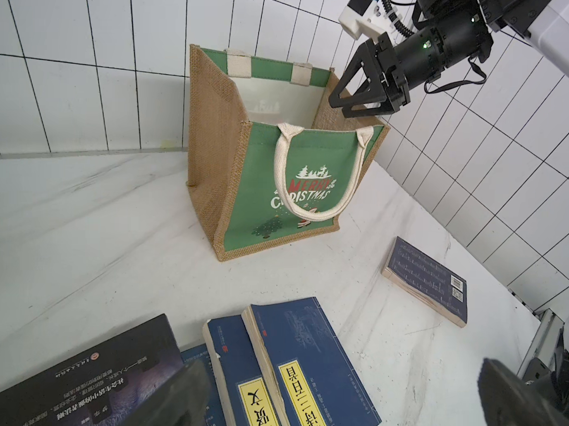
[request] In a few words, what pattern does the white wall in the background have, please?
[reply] Grid of dark tile lines
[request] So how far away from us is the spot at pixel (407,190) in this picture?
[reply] roughly 0.875 meters
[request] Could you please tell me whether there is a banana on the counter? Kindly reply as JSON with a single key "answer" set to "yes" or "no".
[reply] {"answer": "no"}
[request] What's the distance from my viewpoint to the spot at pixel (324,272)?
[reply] roughly 0.495 meters
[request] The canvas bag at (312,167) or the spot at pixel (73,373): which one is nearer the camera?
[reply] the spot at pixel (73,373)
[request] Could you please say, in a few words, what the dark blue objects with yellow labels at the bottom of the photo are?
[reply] Books
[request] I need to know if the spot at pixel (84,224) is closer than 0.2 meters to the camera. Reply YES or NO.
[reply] NO
